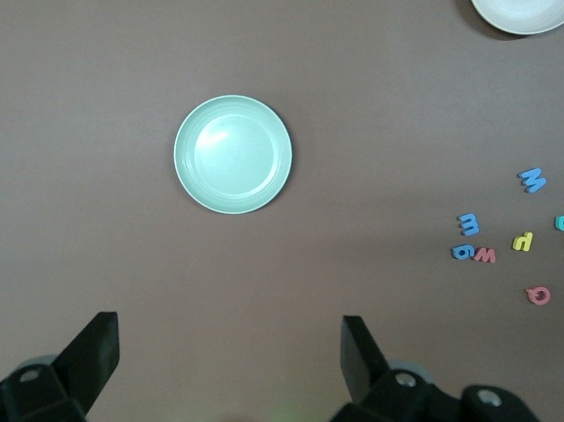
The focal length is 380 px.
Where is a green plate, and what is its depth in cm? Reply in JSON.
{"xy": [233, 154], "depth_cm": 65.8}
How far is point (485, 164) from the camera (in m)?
0.649
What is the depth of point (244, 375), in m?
0.707
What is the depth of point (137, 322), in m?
0.704
